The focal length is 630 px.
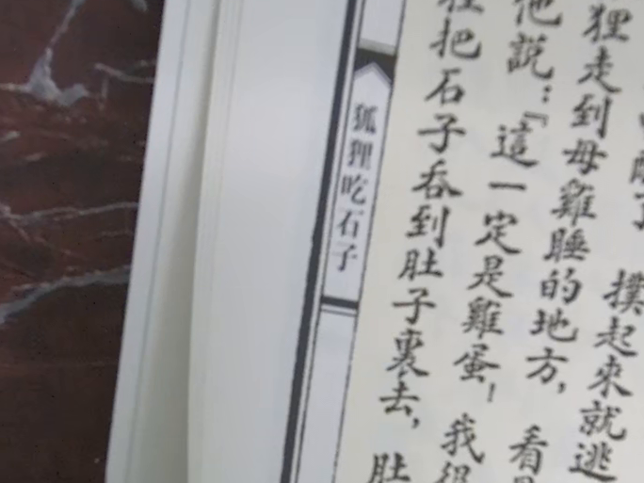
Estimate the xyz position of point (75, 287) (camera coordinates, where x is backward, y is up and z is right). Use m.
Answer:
(-0.115, -0.008, -0.047)

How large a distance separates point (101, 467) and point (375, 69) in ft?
0.272

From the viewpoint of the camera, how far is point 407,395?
0.353 ft

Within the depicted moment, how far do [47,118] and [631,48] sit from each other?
3.92 inches

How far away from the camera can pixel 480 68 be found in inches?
4.44

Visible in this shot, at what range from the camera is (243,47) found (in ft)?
0.358

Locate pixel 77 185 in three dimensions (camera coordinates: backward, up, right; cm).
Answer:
(-11.7, 0.9, -4.6)

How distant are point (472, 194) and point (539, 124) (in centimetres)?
1.5

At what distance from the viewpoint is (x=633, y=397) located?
115mm

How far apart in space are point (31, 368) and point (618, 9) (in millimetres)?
115

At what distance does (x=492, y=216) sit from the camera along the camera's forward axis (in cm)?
11.2

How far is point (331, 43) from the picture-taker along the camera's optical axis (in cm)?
10.9

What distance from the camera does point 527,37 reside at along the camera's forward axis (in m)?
0.115

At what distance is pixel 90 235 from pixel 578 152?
8.5 centimetres

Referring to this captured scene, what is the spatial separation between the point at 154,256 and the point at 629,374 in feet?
0.277

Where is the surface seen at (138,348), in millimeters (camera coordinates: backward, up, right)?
(-112, -19, -34)

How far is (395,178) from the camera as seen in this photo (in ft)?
0.359

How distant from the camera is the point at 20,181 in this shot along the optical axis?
0.114 metres
